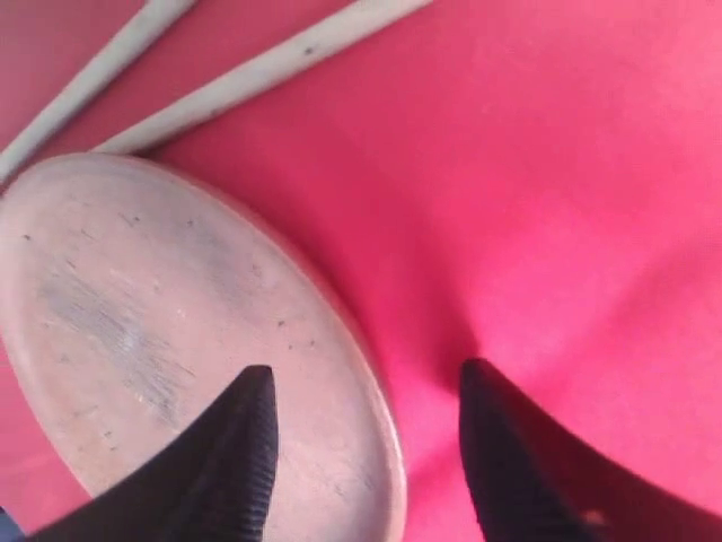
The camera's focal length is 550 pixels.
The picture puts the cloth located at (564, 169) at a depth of 0.101 meters.
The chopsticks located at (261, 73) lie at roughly 0.122 meters from the camera.
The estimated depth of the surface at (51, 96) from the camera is 0.156 meters.
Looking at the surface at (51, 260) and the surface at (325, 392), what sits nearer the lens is the surface at (325, 392).
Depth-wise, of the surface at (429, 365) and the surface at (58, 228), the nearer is the surface at (429, 365).
